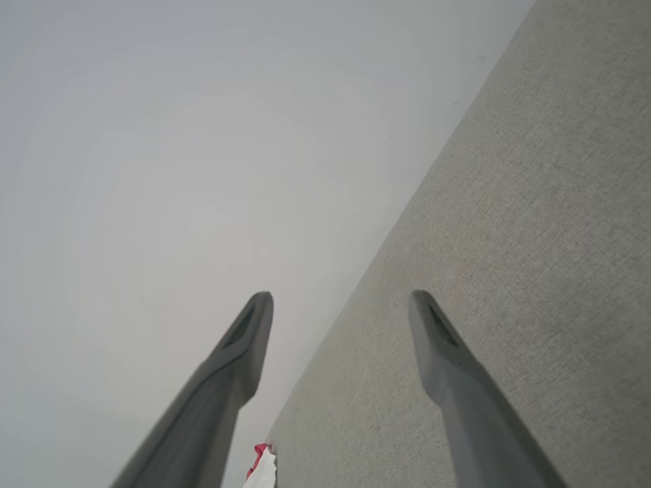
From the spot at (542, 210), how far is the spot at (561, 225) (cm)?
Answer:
It comes to 1.9cm.
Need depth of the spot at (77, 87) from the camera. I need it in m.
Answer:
0.489m.
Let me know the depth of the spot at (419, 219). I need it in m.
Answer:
0.349m or so.
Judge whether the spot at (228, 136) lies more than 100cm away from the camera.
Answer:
nope
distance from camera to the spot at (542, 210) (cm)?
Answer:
I'd say 19.6cm.
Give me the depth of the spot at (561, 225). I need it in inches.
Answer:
7.1in, roughly.
